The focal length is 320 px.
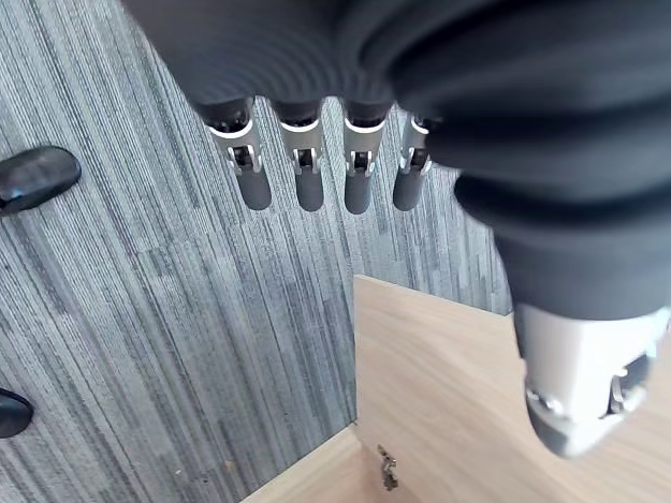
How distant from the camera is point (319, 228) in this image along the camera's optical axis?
0.739 metres

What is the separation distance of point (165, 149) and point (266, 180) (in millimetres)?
505

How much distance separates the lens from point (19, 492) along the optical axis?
0.510 metres

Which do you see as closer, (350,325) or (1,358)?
(1,358)

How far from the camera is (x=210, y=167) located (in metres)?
0.605

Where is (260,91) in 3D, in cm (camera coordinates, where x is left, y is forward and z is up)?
(1.7, 7.4, 3.5)

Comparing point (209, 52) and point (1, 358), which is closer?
point (209, 52)

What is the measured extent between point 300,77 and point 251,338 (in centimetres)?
67.7

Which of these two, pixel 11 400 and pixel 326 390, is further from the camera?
pixel 326 390

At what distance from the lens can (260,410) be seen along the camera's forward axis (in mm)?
717

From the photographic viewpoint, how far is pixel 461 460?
0.534 metres

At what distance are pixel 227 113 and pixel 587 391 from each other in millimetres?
112

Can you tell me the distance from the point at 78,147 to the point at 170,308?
0.286m

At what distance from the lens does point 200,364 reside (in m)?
0.637

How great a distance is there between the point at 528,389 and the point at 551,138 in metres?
0.053

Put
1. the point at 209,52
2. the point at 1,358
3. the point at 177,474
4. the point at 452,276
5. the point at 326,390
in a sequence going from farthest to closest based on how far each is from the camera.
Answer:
the point at 452,276 > the point at 326,390 > the point at 177,474 > the point at 1,358 > the point at 209,52

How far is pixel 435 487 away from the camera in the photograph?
23.56 inches

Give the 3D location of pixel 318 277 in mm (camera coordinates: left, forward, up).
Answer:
(39, 754, -60)

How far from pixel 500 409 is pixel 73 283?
2.215 ft

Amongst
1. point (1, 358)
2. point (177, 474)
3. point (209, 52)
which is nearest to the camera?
point (209, 52)

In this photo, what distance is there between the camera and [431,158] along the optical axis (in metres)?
0.064

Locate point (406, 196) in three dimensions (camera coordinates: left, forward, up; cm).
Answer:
(-3.3, 14.9, 2.5)

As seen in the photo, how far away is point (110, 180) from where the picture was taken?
20.90 inches
